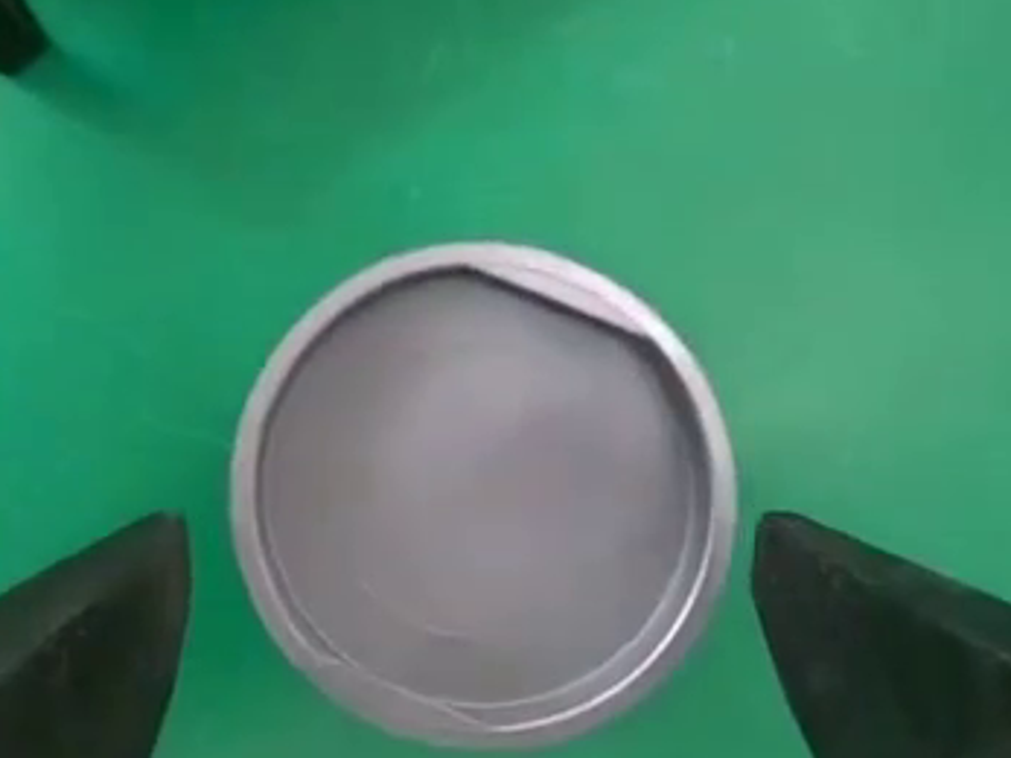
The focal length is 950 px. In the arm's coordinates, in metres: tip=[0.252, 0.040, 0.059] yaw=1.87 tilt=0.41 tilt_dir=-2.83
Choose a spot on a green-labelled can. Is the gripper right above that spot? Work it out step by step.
Green-labelled can: pixel (488, 488)
Spot straight below the gripper: (469, 540)
Error right in the picture ~ 0.003 m
Error up in the picture ~ 0.006 m
Picture right, in the arm's axes = (cos(yaw), sin(yaw)) = (cos(1.87), sin(1.87)) = (-0.295, 0.956)
Picture up, in the arm's axes = (-sin(yaw), cos(yaw)) = (-0.956, -0.295)
Move = error right * picture right + error up * picture up = 0.003 * (-0.295, 0.956) + 0.006 * (-0.956, -0.295) = (-0.007, 0.001) m
New position = tip + move = (0.252, 0.040) + (-0.007, 0.001) = (0.245, 0.041) m
Distance to move = sqrt((-0.007)**2 + 0.001**2) = 0.007 m
Lined up (within 0.02 m)? 0.007 < 0.02, so yes
